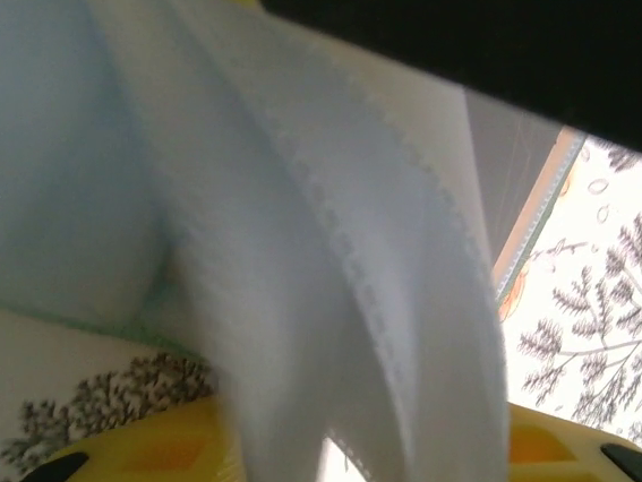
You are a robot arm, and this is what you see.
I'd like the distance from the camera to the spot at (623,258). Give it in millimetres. 159 millimetres.
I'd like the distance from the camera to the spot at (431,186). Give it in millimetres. 100 millimetres.
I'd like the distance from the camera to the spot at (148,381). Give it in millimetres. 83 millimetres.
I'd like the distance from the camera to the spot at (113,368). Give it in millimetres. 79 millimetres.
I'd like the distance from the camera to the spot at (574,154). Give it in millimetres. 132 millimetres.
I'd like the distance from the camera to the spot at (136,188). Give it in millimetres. 74 millimetres.
